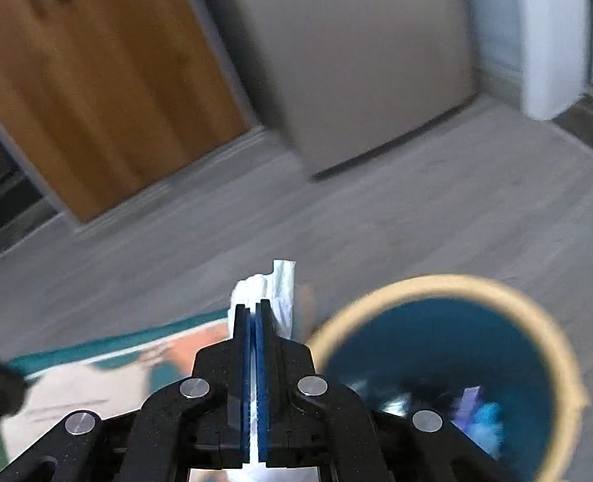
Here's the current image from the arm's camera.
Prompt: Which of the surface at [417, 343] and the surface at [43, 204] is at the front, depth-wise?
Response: the surface at [417, 343]

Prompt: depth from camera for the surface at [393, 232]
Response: roughly 73.4 cm

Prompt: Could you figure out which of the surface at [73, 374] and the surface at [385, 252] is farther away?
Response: the surface at [385, 252]

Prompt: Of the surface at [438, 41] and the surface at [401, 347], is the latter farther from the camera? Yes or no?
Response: no

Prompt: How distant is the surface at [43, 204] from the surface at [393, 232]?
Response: roughly 142.5 cm

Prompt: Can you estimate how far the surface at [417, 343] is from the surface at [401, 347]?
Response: roughly 2.0 cm

